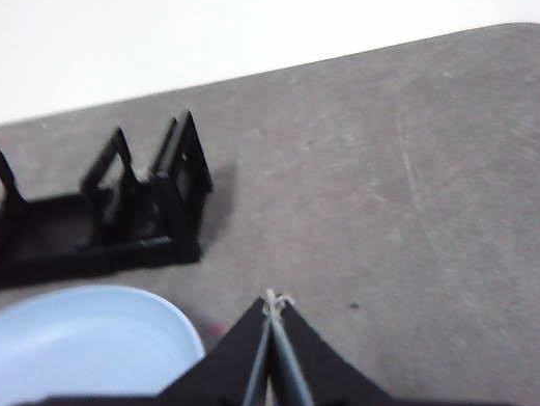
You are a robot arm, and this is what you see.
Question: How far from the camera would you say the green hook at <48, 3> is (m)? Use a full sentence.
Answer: This photo doesn't show any green hook.

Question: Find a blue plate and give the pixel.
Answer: <50, 370>

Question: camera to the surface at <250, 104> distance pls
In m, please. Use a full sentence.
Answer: The surface at <250, 104> sits 0.625 m from the camera.

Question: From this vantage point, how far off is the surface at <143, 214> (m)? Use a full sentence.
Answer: Along the camera's viewing axis, the surface at <143, 214> is 0.422 m out.

